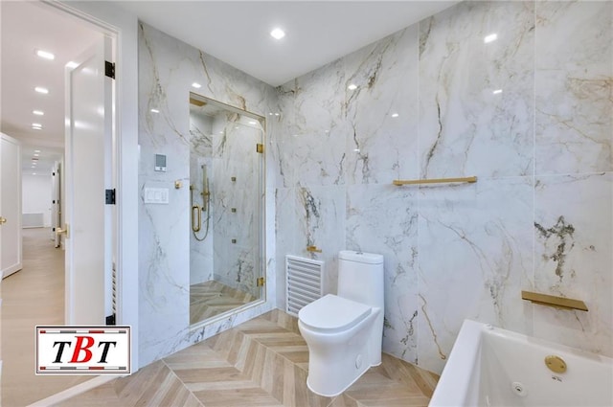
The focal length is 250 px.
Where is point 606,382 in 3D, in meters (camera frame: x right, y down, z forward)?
(1.36, 0.81, 1.15)

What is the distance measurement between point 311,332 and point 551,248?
1.42 meters

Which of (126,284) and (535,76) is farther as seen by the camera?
(126,284)

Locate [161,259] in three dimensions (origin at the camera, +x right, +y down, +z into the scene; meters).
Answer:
(-1.11, 0.43, 1.94)

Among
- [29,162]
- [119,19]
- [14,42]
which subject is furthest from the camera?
[29,162]

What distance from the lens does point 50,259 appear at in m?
5.04

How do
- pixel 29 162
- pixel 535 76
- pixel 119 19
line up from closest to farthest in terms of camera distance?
pixel 535 76, pixel 119 19, pixel 29 162

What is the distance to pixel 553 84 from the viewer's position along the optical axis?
136 centimetres

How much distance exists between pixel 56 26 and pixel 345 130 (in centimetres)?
230

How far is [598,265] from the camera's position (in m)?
1.27

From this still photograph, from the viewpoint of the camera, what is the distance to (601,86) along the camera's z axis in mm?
1256

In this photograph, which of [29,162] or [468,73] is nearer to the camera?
[468,73]

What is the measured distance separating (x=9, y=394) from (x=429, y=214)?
113 inches

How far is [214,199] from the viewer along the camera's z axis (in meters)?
3.49

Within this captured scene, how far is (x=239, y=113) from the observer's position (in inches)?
107

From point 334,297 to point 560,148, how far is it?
1.66m

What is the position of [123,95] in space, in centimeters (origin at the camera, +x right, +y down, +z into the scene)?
(-124, -73, 172)

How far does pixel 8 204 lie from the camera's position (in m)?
4.02

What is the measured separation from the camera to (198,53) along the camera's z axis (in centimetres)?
219

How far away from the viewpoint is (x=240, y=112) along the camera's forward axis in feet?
8.73

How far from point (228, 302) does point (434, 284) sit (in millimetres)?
2138

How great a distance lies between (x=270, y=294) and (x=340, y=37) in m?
2.56
